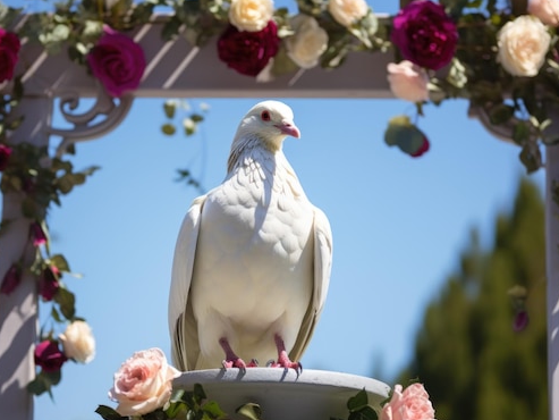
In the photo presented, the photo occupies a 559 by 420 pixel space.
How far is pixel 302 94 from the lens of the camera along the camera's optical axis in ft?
11.8

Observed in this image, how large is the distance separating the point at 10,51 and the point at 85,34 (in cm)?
23

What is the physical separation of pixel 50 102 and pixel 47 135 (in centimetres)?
11

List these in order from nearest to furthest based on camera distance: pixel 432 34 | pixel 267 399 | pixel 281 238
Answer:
pixel 267 399 → pixel 281 238 → pixel 432 34

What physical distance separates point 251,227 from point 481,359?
6.14 m

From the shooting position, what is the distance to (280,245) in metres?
2.23

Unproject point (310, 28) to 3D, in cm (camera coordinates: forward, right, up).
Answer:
(350, 9, 54)

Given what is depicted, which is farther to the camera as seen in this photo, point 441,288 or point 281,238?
point 441,288

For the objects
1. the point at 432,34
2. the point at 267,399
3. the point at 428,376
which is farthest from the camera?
the point at 428,376

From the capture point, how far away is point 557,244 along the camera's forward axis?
133 inches

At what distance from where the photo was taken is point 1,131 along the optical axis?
3.57m

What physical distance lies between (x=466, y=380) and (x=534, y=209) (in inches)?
54.2

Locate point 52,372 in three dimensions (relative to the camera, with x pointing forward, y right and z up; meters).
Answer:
(3.40, -0.66, -0.48)

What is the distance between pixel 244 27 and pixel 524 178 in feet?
17.5

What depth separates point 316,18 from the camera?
3.58 meters

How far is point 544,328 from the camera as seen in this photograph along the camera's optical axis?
776cm

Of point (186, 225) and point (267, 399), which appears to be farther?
point (186, 225)

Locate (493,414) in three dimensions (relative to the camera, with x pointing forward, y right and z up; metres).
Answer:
(7.78, 1.43, -1.36)

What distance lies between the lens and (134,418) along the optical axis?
1840mm

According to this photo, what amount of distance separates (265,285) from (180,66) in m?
1.55

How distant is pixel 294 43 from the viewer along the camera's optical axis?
351 centimetres

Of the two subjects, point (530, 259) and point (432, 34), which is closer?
point (432, 34)

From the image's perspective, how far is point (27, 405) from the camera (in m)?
3.39
